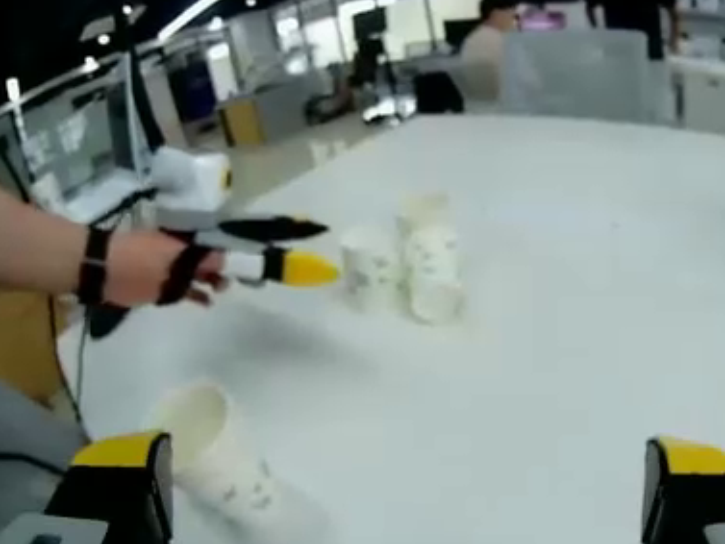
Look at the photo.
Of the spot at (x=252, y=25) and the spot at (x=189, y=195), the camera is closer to the spot at (x=189, y=195).
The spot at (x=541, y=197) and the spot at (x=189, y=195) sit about 505mm from each other.
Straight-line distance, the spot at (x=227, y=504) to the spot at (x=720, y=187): 799mm.
